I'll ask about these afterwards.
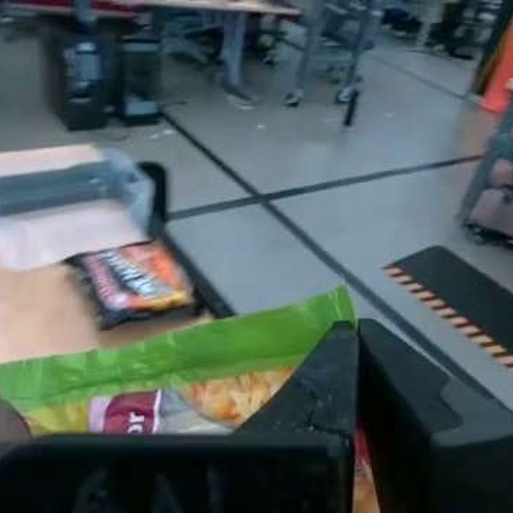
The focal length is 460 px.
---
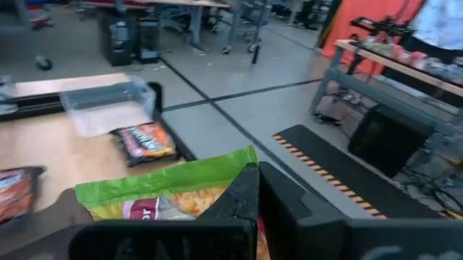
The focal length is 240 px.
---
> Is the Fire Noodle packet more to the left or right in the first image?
Left
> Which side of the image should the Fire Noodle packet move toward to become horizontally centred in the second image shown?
Right
